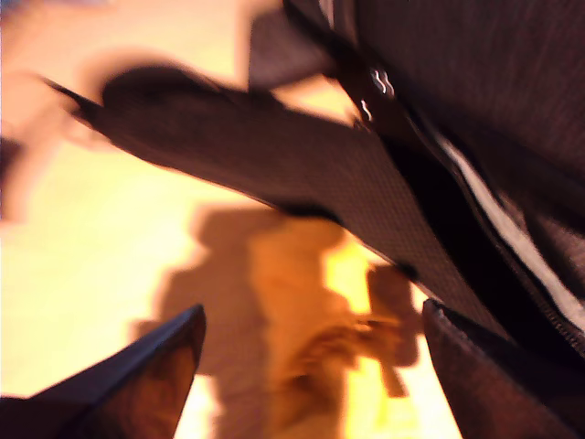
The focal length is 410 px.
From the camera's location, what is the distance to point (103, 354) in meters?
0.256

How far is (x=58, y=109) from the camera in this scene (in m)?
0.314

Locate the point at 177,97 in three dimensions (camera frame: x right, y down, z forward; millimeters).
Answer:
(-89, -93, 305)

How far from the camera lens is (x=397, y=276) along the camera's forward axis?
0.263 meters

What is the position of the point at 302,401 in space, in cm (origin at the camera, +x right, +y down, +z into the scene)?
(0.2, 10.2, 23.9)

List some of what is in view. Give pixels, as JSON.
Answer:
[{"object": "backpack", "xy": [475, 91]}, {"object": "blurred socks", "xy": [320, 358]}]

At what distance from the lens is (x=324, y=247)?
0.250 m

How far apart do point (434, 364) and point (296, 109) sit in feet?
0.736

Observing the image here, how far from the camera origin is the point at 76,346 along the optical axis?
0.258 m

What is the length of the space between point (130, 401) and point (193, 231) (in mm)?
198

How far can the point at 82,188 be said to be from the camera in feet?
0.964

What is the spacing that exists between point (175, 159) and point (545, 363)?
0.844ft

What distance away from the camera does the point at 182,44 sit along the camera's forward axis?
330mm

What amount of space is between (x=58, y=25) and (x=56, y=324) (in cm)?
24.1

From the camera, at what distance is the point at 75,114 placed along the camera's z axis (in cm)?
31.2
